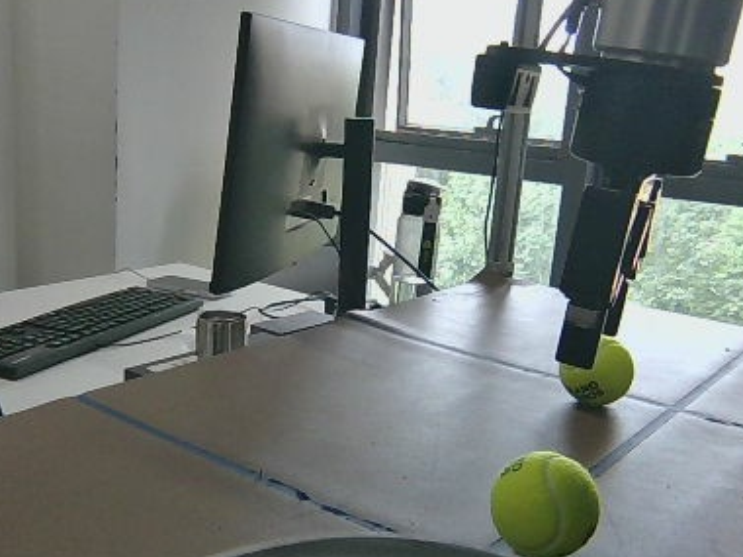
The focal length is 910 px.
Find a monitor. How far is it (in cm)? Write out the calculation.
Location: (296, 73)
Edge pixels: (288, 268), (316, 27)
Span in the image = √((316 - 288)² + (268 - 27)²) = 243 px
Actual span ≈ 31.7 cm
Depth = focal length · actual span / span in the image = 910 · 31.7 / 243 = 118.7 cm
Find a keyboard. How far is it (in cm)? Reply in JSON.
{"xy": [61, 335], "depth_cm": 126.0}
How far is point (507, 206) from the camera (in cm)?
133.0
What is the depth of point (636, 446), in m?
0.774
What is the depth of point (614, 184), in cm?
48.8
